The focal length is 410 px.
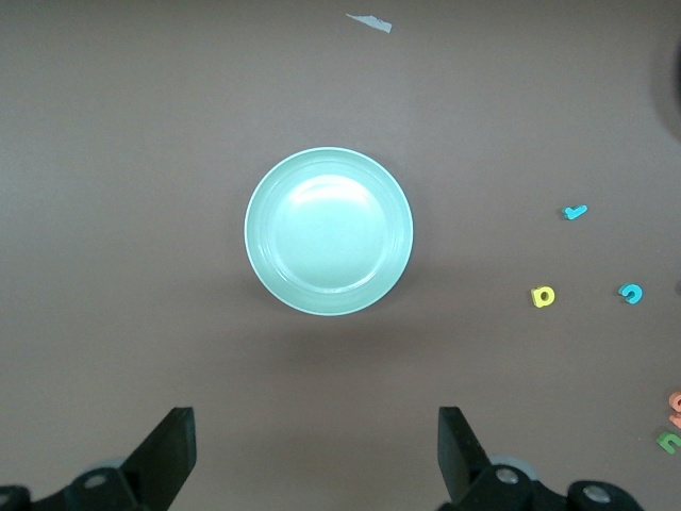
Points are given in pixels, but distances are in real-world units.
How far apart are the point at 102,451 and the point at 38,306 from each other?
210mm

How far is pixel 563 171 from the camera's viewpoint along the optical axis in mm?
500

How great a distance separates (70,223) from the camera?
50.7 centimetres

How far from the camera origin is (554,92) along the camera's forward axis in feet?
1.601

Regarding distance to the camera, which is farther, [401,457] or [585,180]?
[401,457]

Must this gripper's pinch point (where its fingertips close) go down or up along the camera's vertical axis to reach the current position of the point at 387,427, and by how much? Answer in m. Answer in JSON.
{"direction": "down", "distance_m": 0.157}

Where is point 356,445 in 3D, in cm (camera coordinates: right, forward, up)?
(1.7, 54.3, -24.5)

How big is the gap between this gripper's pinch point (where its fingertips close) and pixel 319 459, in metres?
0.432

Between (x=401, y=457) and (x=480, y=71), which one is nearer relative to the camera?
(x=480, y=71)

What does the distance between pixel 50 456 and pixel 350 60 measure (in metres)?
0.640

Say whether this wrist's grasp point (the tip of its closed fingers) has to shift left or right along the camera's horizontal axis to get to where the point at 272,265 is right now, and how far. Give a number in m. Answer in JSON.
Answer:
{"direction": "left", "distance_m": 0.075}

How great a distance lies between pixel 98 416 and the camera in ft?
1.766

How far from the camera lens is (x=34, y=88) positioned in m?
0.487

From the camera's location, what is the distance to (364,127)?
0.493 m

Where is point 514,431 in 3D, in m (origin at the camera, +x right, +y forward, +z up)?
(0.226, 0.541, -0.227)

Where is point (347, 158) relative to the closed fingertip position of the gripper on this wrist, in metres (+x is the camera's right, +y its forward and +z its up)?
(0.014, 0.313, 0.180)

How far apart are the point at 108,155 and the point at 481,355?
1.727ft

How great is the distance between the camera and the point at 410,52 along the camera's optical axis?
0.483 meters

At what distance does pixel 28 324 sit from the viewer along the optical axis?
1.715 feet

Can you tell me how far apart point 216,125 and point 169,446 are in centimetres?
43.6

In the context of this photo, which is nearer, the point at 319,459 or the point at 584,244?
the point at 584,244

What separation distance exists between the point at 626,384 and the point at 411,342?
0.289 m

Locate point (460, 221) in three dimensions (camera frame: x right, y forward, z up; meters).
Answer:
(0.143, 0.507, 0.047)

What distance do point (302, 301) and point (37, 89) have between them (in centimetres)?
40.4

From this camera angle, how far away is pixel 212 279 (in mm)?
516
